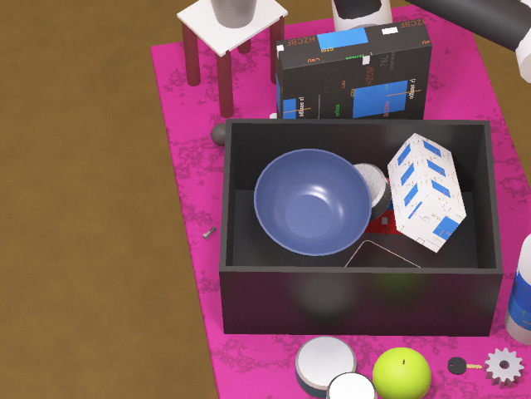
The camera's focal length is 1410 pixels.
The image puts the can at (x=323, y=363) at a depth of 1.96m.
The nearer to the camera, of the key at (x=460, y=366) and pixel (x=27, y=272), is the key at (x=460, y=366).
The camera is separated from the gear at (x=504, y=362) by 1.98m.
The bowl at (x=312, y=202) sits 2.00m from the camera.
